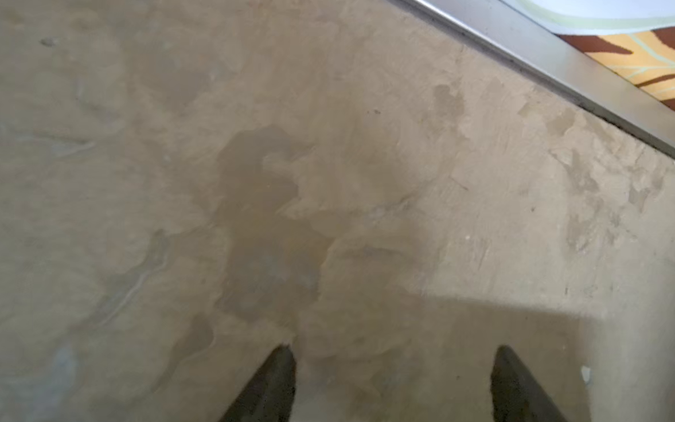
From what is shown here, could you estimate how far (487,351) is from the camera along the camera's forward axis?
0.128 meters

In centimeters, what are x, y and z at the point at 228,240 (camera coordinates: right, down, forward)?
(-2.6, 0.6, 10.4)

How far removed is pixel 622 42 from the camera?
166 millimetres

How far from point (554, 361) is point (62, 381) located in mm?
142

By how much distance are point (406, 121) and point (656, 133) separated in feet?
0.582

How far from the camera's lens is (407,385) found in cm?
11.9

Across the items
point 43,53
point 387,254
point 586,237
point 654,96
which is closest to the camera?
point 43,53

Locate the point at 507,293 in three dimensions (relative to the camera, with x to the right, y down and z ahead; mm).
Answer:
(60, 27, 132)

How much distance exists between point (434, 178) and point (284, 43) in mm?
61

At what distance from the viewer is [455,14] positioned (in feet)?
0.486

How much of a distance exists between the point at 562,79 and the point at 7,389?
0.689 feet

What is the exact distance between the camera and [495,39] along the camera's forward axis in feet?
0.507

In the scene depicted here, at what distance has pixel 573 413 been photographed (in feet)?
0.456

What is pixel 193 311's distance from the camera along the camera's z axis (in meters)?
0.102

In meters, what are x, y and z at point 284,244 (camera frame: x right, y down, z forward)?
(-0.013, 0.008, 0.108)

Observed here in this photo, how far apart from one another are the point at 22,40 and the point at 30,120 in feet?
0.055

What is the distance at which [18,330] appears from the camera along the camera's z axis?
3.63 inches

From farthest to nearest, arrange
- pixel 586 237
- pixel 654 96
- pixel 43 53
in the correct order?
1. pixel 654 96
2. pixel 586 237
3. pixel 43 53

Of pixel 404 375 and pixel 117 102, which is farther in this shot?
pixel 404 375

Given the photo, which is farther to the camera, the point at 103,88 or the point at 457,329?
the point at 457,329

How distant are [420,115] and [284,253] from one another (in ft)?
0.192

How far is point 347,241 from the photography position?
114mm

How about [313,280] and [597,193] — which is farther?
[597,193]
